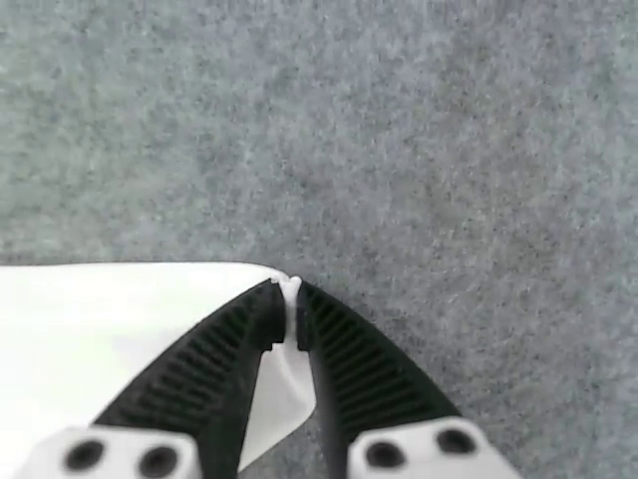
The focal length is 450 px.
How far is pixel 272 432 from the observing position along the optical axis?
0.135 metres

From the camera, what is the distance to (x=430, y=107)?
138 mm

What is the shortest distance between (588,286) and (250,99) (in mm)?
124

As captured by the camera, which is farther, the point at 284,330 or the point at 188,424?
the point at 284,330

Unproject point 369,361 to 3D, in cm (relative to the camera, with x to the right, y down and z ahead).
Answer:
(1.2, 2.8, 9.9)

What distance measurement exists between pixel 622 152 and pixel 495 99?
0.047 metres

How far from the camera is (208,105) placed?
0.130 metres

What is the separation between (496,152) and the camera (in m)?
0.142

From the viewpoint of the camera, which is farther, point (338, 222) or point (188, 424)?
point (338, 222)

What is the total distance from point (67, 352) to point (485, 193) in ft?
0.428

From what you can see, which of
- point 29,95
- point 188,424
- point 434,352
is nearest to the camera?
point 188,424

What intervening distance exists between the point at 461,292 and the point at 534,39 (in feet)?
0.269

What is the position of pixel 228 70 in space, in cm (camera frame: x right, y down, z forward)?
(-2.4, -4.7, 13.0)

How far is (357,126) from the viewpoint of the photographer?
13.6cm

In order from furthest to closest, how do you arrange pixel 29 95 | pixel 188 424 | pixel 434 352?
pixel 434 352
pixel 29 95
pixel 188 424

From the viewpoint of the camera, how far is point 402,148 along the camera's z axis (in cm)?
13.8

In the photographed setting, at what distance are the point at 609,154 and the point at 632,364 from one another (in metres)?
0.072

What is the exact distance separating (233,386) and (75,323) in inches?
2.26

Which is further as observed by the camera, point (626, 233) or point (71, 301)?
point (626, 233)

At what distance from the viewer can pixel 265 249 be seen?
0.442 ft

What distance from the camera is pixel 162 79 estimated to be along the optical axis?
0.418 ft

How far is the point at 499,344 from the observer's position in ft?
0.484

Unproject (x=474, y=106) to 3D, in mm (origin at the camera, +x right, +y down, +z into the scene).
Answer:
(49, -39, 140)
